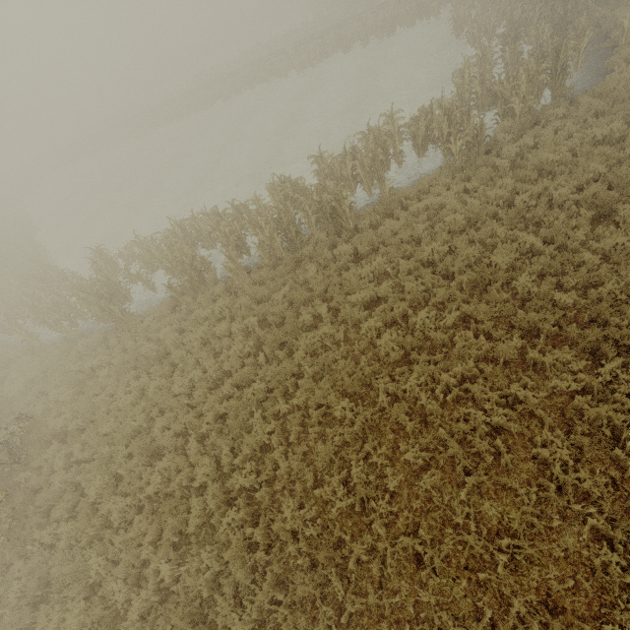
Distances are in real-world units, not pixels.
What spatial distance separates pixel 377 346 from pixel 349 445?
244 cm

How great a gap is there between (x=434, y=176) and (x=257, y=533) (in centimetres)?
1209

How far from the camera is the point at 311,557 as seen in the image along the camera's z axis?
6.17 metres

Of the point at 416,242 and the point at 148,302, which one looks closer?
the point at 416,242

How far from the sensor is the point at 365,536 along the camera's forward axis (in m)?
6.01

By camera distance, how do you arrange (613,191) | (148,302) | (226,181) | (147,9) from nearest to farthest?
(613,191) → (148,302) → (226,181) → (147,9)

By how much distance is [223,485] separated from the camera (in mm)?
7688

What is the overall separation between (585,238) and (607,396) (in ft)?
13.5

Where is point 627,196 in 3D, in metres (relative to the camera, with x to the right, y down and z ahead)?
(8.26, -3.14, 8.33)

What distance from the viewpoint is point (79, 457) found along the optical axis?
31.6 ft

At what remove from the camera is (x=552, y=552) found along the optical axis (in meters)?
5.03

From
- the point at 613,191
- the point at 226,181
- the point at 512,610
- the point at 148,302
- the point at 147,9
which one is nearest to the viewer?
the point at 512,610

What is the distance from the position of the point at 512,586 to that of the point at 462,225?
838 cm

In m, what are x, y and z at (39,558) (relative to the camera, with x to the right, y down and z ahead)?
(-6.82, 6.04, 7.81)

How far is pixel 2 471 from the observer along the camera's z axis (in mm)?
10219

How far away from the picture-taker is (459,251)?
887 cm

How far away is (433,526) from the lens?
577 cm

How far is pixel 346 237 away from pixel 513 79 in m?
8.17

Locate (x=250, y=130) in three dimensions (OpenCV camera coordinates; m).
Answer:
(-5.04, -14.44, 24.64)

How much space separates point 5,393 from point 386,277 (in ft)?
52.2

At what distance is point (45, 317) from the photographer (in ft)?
47.1

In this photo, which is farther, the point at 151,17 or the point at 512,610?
the point at 151,17

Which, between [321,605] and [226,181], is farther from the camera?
[226,181]
